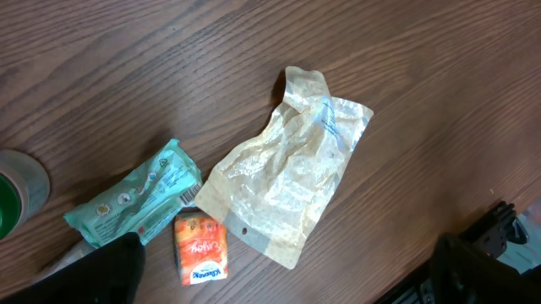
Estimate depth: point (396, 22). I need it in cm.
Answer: 36 cm.
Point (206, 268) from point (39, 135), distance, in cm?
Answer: 21 cm.
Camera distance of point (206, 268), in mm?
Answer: 298 mm.
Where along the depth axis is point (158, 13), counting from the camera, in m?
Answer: 0.27 m.
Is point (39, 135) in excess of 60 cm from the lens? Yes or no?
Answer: No.
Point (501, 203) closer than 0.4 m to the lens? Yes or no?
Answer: No.
